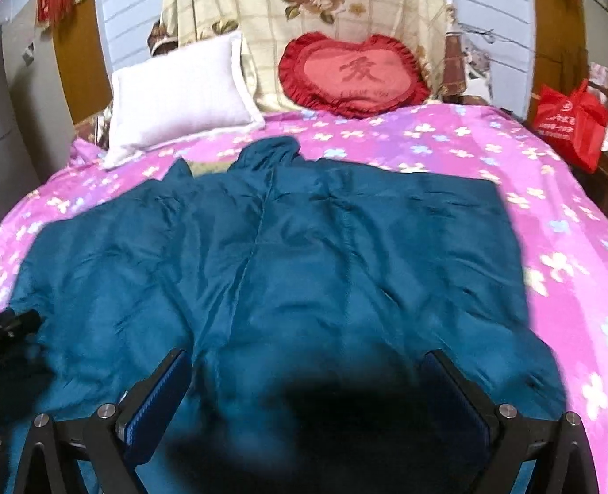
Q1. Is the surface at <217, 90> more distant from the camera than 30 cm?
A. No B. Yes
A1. B

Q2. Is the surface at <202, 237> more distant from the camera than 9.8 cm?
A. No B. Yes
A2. B

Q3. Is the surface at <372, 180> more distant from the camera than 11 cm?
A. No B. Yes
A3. B

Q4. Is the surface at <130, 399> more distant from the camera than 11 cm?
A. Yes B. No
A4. B

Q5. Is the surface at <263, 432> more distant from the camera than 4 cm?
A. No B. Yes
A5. B

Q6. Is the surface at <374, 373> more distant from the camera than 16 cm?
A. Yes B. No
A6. B

